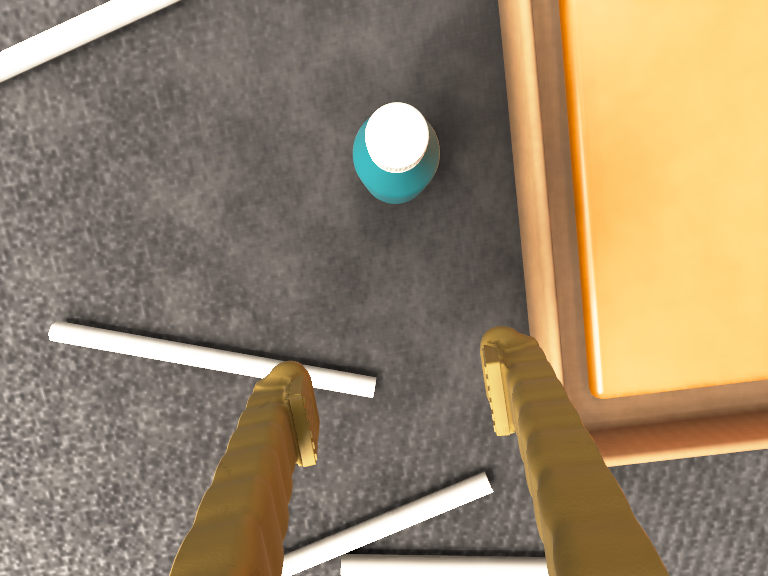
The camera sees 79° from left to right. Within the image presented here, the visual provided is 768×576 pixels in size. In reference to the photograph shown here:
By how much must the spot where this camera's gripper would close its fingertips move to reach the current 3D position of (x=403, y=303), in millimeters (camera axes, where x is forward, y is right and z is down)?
(115, 7, -37)

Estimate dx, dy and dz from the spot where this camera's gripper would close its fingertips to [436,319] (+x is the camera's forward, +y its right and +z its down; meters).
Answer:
(0.116, 0.032, -0.025)

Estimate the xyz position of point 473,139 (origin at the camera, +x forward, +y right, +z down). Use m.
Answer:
(0.326, 0.063, -0.105)

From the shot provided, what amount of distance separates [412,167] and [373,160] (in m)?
0.019

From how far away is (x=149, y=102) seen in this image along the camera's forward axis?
1.072 feet

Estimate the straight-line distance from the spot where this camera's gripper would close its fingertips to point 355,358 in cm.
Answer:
12.5

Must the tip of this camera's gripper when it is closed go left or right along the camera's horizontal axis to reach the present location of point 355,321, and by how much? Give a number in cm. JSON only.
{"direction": "left", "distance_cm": 2.9}

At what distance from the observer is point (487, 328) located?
0.345 meters

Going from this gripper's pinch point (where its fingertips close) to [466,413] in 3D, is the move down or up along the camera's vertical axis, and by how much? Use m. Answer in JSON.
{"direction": "down", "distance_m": 0.048}

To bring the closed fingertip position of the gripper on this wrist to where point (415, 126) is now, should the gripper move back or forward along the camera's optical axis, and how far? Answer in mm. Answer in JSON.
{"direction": "back", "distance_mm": 29}

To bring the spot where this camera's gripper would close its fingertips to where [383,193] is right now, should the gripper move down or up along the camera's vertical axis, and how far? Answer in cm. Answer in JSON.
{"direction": "up", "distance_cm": 10.0}

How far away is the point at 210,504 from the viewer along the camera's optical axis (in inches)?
4.81

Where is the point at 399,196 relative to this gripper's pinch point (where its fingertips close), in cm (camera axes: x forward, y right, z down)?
(2.4, 0.1, -9.8)

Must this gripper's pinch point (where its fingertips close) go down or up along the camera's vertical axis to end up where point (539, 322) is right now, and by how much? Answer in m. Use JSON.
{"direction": "up", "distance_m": 0.025}

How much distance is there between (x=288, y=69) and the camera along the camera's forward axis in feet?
1.056

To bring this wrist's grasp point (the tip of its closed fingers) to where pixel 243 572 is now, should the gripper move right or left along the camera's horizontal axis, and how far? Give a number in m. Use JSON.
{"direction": "left", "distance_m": 0.037}

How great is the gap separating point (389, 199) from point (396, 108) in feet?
0.262

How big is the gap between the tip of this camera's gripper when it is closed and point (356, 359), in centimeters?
12.5

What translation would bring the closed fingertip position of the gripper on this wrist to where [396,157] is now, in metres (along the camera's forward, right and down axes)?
(-0.028, -0.002, -0.105)
